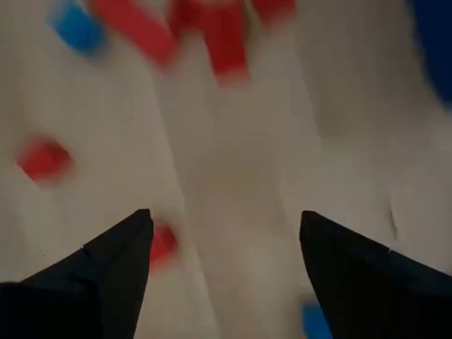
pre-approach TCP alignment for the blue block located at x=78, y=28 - left by 0.11 m; up by 0.08 m
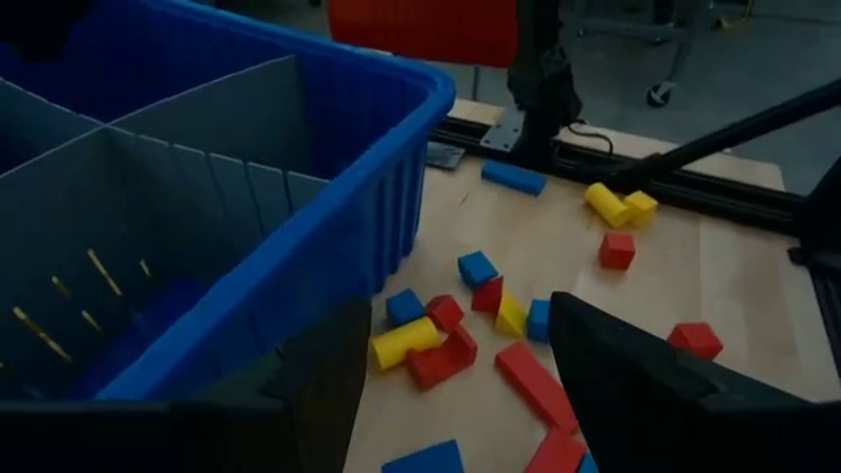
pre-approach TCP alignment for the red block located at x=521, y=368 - right by 0.08 m; down by 0.19 m
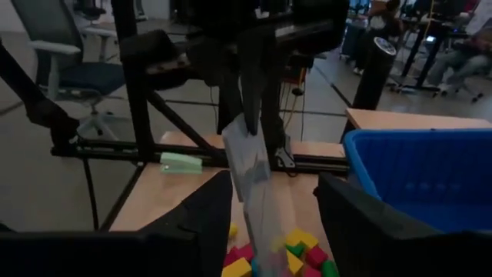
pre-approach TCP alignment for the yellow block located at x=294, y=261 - right by 0.08 m; down by 0.33 m
